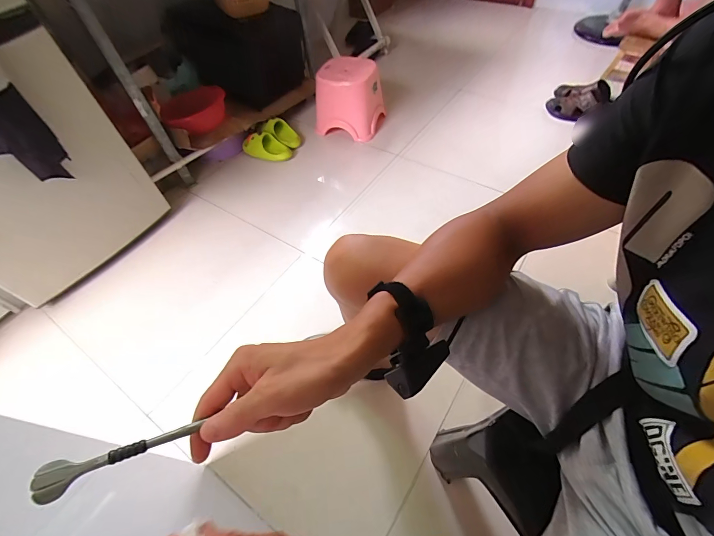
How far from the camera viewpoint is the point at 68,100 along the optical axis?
81.0 cm

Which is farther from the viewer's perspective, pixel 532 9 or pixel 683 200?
pixel 532 9

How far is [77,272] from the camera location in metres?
1.02

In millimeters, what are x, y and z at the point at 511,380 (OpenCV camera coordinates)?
(194, 141, 420)

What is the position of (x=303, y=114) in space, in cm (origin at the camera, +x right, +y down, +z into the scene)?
(-23.5, -67.9, 148.5)

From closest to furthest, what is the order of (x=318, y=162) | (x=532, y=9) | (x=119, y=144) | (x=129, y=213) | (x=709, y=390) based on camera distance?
(x=709, y=390)
(x=119, y=144)
(x=129, y=213)
(x=318, y=162)
(x=532, y=9)

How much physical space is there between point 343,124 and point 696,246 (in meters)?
1.32

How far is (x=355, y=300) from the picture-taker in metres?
0.42

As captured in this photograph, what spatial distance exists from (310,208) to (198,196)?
0.44m

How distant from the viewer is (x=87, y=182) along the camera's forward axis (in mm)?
914

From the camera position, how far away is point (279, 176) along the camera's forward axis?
4.531 ft

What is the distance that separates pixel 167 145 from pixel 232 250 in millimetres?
417

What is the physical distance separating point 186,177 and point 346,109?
67.5cm

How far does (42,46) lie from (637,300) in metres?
1.14

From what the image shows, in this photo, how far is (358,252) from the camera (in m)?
0.43

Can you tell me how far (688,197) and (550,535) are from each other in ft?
1.26

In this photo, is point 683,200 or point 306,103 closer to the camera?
point 683,200

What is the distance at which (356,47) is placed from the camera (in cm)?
187.3

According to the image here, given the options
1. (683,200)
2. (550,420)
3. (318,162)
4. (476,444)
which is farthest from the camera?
(318,162)

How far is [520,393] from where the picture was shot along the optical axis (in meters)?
0.42

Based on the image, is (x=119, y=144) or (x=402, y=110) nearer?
(x=119, y=144)

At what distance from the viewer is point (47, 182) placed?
0.84 metres

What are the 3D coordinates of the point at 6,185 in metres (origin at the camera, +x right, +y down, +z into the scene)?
(-0.804, -0.189, 0.769)
